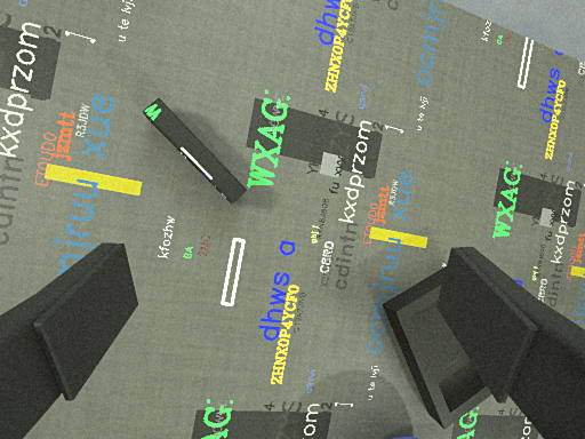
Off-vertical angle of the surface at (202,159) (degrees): 89 deg
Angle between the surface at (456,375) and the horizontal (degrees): 0 deg
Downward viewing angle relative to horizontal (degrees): 75 deg
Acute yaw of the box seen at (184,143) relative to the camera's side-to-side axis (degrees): 46 deg
